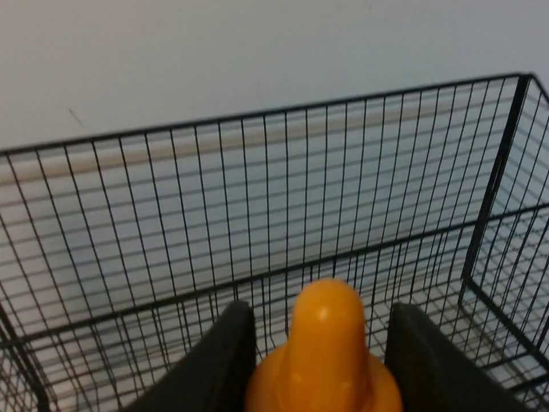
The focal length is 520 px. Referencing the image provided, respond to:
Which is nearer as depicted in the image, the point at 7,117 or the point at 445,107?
the point at 7,117

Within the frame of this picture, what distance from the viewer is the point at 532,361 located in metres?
0.427

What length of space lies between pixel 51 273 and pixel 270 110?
0.183m

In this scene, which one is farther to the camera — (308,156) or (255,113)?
(308,156)

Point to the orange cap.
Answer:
(325,349)

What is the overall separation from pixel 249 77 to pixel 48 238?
166 mm

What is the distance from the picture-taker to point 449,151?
0.418 meters

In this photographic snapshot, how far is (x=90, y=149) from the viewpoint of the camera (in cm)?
32.2

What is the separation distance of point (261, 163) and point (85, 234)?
12.6 centimetres

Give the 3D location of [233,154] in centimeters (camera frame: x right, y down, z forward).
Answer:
(-2.8, -3.5, 35.5)

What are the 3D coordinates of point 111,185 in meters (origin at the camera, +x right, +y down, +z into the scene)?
(-0.104, -0.013, 0.340)

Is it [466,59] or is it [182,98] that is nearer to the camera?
[182,98]

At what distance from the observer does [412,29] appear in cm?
35.1

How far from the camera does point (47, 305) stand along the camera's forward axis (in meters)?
0.377

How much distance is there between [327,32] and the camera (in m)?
0.332

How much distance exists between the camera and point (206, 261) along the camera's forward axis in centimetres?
40.1

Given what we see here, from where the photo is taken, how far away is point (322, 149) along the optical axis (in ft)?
1.239

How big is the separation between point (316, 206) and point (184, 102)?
0.445ft
